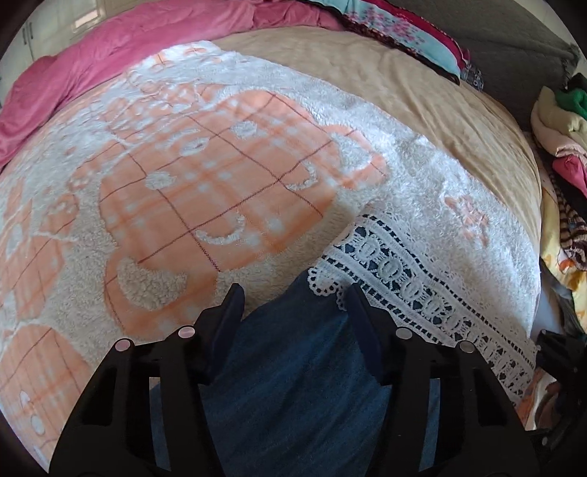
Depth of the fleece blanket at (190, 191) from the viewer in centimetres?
15.5 cm
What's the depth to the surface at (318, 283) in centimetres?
10.8 cm
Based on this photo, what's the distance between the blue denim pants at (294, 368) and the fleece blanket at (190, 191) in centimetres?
13.7 cm
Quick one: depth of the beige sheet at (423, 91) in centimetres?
30.6 cm
